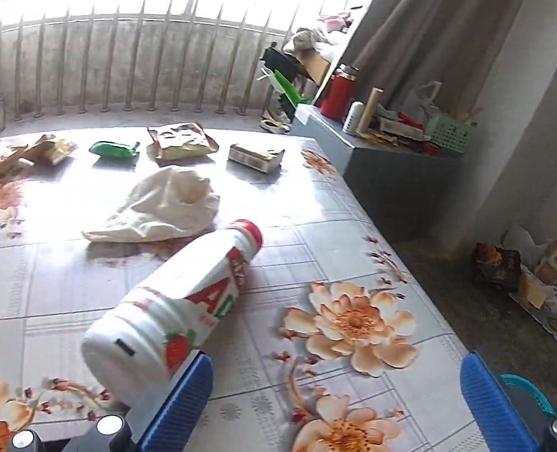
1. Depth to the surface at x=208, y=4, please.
168.0 cm
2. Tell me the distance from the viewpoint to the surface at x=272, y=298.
31.8 cm
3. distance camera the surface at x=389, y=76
119.3 cm
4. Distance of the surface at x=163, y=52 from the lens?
177.9 cm
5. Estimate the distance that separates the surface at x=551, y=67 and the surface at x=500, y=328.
103.1 cm
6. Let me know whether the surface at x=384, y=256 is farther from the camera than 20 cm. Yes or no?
yes
